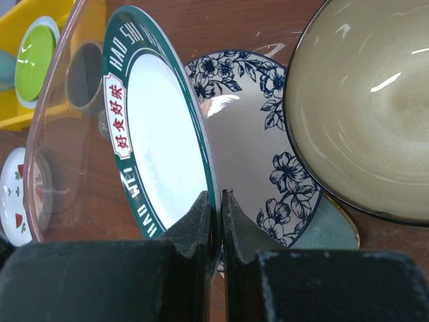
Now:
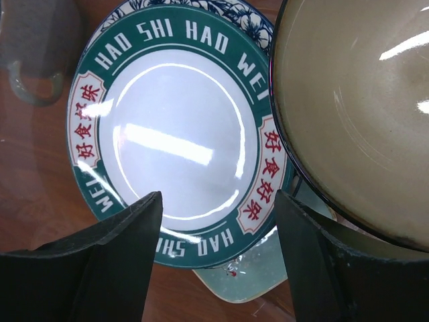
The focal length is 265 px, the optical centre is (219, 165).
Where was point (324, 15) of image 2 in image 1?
[321, 64]
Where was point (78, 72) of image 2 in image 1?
hidden
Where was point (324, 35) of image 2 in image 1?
[322, 77]
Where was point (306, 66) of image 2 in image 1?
[310, 97]
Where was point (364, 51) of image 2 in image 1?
[356, 87]
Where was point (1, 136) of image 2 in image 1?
[81, 170]
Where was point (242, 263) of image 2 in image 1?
hidden
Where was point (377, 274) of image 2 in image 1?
on the gripper
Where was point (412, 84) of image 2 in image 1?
[400, 109]
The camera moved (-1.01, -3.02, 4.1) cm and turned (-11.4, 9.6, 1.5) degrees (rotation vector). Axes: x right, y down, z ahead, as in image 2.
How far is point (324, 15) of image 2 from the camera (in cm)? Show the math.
Same point in image 1: (321, 64)
Lens distortion: small
Without the rotation = (321, 64) rotated by (11.4, -9.6, -1.5) degrees = (277, 3)
Parallax in x = 277 − 324 = -47 px
Pixels from centre = 277 − 219 = 58 px
Depth = (focal length × move right − pixels from centre × move ahead) ÷ parallax = (265 × (-1.01) − 58 × 4.1) ÷ (-47) = (-267.65 − 237.8) ÷ (-47) = -505.45 ÷ (-47) = 10.8 cm
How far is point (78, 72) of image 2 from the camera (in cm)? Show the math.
Same point in image 1: hidden, so can't triangulate
Depth ≈ 22.5 cm
